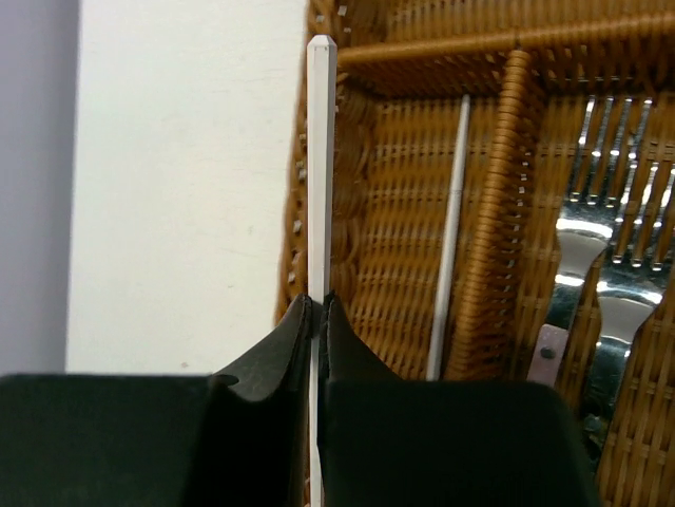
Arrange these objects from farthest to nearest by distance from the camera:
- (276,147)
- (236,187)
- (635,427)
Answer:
1. (236,187)
2. (276,147)
3. (635,427)

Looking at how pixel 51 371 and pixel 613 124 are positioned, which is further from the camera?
pixel 51 371

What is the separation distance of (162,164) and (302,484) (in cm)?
37.3

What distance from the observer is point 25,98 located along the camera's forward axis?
487mm

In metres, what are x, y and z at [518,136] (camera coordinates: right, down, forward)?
(0.071, -0.048, 0.162)

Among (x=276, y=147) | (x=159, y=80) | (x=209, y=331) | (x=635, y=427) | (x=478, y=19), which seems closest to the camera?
(x=635, y=427)

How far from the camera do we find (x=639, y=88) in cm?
16.8

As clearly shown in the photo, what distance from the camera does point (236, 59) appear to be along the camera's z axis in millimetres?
327

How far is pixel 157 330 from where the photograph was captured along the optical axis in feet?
1.334

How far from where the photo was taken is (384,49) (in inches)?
7.26

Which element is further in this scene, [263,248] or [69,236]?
[69,236]

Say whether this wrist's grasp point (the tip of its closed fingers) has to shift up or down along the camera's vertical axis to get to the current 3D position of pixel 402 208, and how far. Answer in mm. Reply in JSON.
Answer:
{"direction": "up", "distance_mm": 46}

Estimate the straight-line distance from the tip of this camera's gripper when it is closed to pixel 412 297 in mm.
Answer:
100

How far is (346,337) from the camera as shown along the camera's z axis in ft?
0.336

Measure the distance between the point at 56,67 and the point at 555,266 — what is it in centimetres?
59.8

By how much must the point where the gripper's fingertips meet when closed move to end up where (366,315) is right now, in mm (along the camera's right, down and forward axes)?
(24, 17, 102)

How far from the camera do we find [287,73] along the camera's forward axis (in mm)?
296

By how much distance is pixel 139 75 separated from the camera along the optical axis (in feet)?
1.347

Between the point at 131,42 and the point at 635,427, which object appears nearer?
the point at 635,427

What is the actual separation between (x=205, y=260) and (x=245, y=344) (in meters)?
0.083

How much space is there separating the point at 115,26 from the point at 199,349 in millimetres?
352

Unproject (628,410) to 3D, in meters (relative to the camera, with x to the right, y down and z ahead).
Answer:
(0.125, 0.065, 0.177)

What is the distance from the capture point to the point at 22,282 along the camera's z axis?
519mm

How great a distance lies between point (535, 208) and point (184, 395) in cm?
19.9

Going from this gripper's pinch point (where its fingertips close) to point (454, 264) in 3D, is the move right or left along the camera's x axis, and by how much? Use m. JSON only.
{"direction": "right", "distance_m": 0.068}

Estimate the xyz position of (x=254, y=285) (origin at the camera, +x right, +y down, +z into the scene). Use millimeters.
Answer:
(-65, 20, 324)

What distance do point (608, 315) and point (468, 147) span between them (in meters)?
0.103
